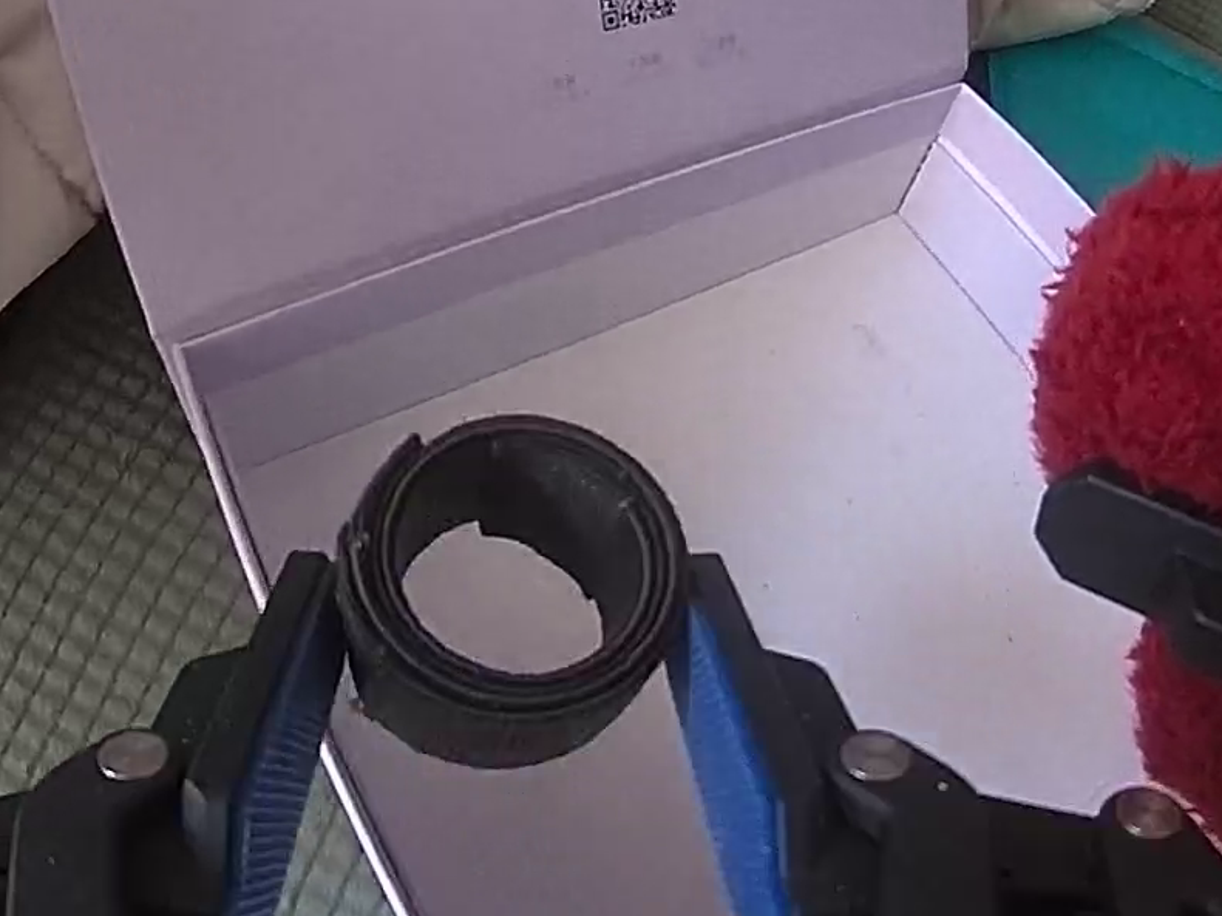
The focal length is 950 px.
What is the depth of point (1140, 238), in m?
0.093
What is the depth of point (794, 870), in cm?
6.8
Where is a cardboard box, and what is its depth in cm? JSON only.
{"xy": [505, 0], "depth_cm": 18.0}
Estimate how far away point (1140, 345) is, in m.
0.088
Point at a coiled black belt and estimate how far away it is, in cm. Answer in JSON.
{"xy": [532, 481], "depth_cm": 12.6}
